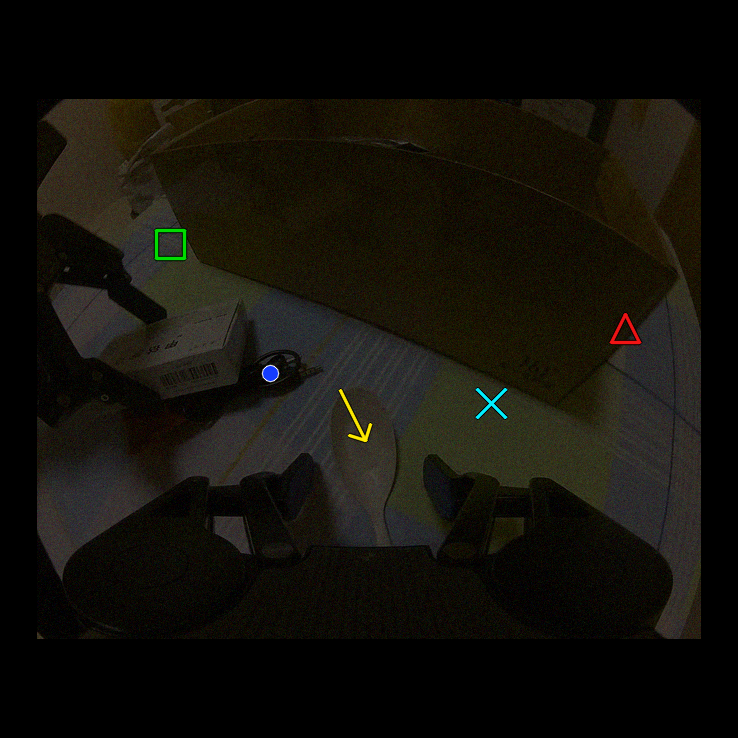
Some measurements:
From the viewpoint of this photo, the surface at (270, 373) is 0.186 m away.
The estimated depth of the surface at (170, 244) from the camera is 0.277 m.
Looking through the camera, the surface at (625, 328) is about 0.107 m away.
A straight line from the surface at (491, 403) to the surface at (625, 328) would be 0.099 m long.
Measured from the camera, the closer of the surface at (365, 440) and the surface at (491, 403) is the surface at (365, 440).
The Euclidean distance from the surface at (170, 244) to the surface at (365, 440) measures 0.316 m.
